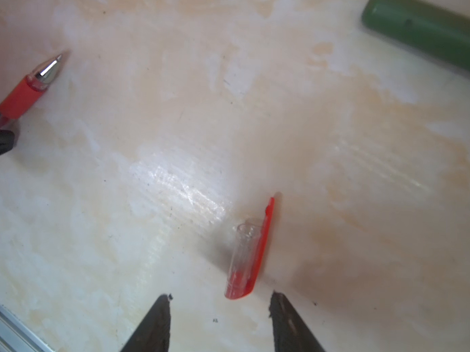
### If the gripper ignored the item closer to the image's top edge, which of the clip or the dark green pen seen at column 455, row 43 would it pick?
the clip

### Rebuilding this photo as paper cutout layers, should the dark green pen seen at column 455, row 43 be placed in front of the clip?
yes

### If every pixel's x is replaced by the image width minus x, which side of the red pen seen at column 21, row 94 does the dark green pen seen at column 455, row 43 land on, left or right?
left

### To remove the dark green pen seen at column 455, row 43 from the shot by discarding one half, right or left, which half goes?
right

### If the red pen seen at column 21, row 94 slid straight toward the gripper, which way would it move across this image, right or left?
right

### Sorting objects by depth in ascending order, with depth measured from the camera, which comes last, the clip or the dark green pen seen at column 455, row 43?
the clip

